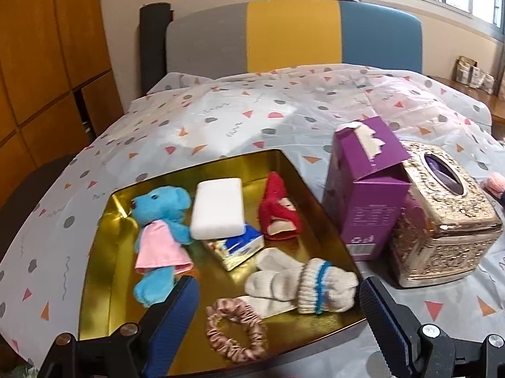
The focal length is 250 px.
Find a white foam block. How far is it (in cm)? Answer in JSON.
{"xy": [218, 209], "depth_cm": 27.1}
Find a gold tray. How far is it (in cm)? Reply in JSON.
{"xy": [109, 305], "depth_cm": 23.6}
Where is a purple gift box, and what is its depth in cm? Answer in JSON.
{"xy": [365, 193], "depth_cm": 21.0}
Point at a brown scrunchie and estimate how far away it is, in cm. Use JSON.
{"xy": [236, 310], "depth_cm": 21.3}
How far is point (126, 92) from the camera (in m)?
1.191
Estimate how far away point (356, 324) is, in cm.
17.3
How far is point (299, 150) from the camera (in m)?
0.461
